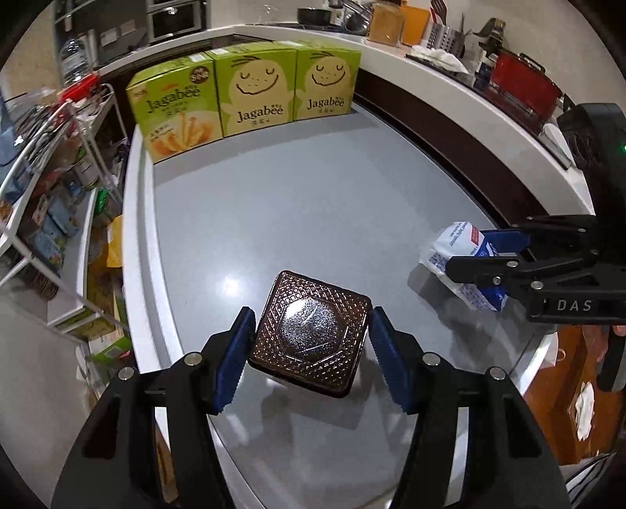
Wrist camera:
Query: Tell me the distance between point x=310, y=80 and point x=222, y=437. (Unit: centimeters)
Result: 38.7 centimeters.
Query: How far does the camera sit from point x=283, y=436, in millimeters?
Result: 121 millimeters.
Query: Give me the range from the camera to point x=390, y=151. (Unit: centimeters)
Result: 29.0 centimeters.
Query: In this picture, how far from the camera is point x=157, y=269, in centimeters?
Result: 17.3 centimeters.
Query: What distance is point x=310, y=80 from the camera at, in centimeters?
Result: 26.1 centimeters.
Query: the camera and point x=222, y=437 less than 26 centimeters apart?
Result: Yes.
